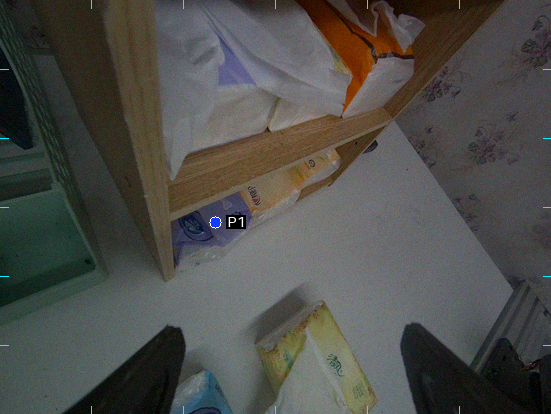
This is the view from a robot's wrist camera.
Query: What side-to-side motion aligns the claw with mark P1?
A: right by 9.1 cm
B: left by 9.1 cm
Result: B
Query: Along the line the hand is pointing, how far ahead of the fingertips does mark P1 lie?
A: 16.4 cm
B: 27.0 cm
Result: A
